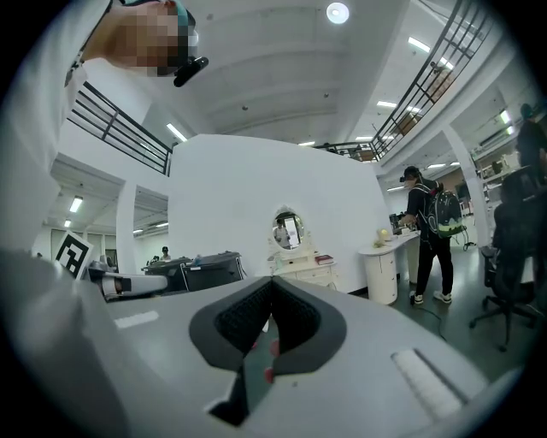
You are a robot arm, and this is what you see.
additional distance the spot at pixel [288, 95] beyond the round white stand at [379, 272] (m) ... 2.51
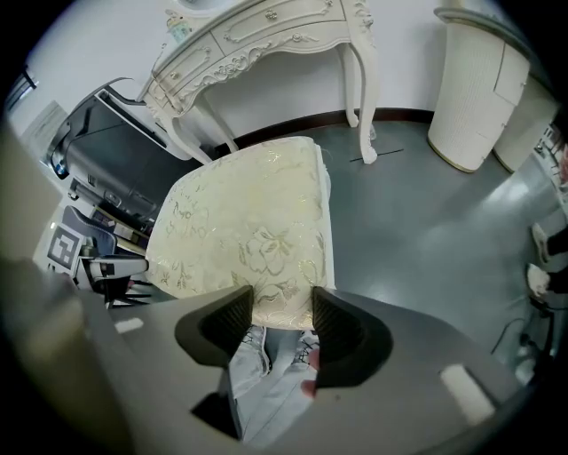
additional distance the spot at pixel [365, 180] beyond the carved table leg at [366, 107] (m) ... 0.20
